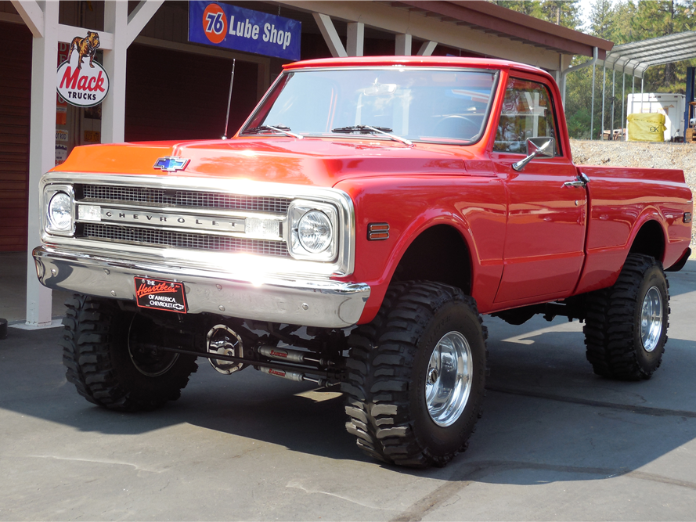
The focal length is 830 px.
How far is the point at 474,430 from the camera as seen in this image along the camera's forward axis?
4.42 metres

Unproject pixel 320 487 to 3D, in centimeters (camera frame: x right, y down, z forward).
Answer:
(-13, 106, 388)

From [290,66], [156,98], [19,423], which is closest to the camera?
[19,423]

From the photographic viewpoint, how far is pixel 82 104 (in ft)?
25.5

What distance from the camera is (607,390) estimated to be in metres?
6.18

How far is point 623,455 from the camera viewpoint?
4585 mm

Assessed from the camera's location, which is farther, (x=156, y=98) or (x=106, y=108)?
(x=156, y=98)

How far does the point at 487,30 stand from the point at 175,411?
10.3 meters

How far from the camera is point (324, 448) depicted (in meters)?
4.50

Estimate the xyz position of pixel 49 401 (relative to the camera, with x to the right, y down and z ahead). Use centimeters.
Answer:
(-188, 89, 523)

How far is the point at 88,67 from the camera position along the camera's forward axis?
7.76m

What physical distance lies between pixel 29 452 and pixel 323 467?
1514 mm

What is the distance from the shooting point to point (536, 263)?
5134mm

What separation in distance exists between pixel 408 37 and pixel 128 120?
17.8 feet

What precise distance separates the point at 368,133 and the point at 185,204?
140 cm

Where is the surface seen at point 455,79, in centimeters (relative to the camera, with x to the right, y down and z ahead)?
(66, -111, 507)

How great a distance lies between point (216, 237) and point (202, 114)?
1270 centimetres

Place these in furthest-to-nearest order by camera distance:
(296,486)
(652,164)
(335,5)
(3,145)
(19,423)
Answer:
(652,164)
(3,145)
(335,5)
(19,423)
(296,486)

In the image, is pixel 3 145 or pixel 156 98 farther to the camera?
pixel 156 98

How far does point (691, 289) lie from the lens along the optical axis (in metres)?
12.3

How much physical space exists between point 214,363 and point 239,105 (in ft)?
42.8

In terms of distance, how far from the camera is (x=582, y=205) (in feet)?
18.3

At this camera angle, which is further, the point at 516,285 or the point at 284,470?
the point at 516,285
